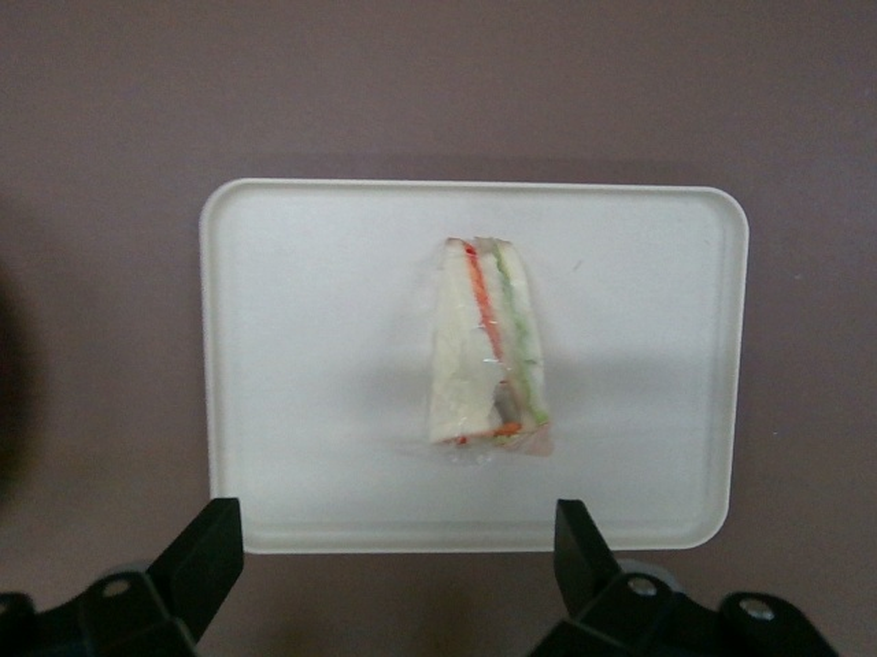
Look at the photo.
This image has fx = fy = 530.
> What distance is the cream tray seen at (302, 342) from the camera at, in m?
0.377 m.
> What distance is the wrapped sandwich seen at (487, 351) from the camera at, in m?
0.362 m.
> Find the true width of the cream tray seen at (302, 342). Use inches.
10.6 in.
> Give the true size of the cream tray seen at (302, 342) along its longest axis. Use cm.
38.4 cm.
